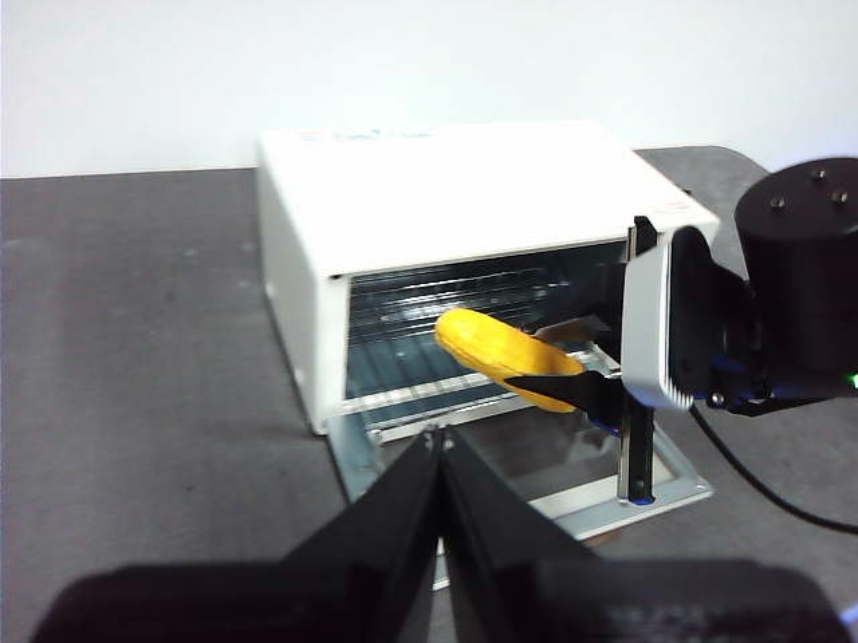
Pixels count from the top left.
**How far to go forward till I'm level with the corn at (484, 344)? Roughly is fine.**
about 22cm

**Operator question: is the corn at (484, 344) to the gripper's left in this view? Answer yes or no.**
no

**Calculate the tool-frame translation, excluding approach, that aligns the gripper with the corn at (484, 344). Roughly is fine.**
3cm right / 6cm down

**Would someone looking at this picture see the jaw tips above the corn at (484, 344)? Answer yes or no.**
no

